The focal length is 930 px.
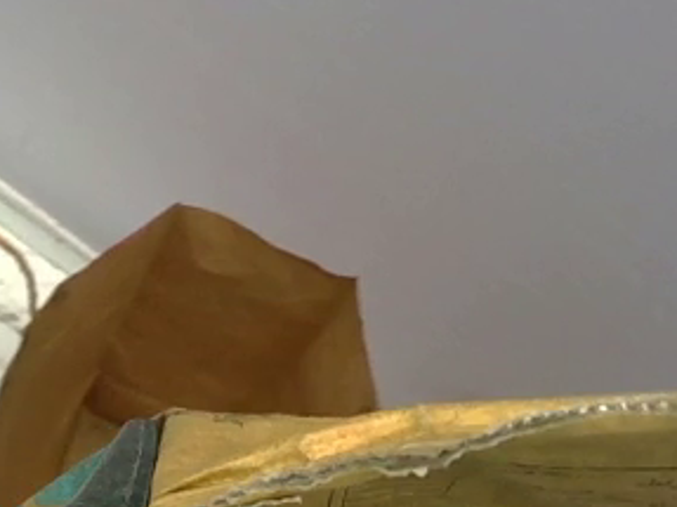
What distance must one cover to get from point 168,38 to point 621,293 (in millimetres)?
351

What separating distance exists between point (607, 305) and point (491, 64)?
0.184 m

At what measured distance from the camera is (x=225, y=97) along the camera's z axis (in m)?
0.662

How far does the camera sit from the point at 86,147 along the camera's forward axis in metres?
0.742

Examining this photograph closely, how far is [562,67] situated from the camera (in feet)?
1.851

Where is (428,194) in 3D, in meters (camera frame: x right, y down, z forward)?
(0.058, -0.039, 0.649)

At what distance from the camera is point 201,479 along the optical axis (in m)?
0.107

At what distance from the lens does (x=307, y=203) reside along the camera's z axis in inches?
27.19

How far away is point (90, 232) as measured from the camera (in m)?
0.796

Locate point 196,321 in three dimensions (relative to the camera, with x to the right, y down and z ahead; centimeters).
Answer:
(-9.3, 4.5, 60.0)

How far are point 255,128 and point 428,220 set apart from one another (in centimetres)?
13.8

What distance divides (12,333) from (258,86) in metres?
0.279

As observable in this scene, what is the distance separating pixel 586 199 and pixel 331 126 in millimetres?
171

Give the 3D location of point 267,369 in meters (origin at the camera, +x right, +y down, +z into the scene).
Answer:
(-0.048, 0.078, 0.620)

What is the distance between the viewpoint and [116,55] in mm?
675

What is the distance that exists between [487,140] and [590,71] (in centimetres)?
7.7

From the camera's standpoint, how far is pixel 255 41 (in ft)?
2.059

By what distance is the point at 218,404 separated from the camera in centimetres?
66.7
